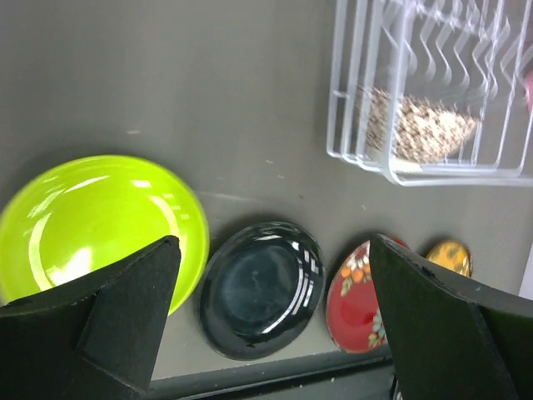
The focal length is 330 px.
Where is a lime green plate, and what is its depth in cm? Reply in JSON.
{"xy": [93, 210], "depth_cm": 25.2}
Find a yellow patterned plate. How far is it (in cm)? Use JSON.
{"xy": [450, 254], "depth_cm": 51.3}
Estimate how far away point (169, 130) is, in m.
0.275
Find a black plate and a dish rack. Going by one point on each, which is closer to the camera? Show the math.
Black plate: pixel (261, 287), depth ≈ 34.0 cm
Dish rack: pixel (458, 56), depth ≈ 43.7 cm
Comparison: 34.0 < 43.7
Closer: black plate
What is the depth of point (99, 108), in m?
0.247
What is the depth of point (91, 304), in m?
0.079
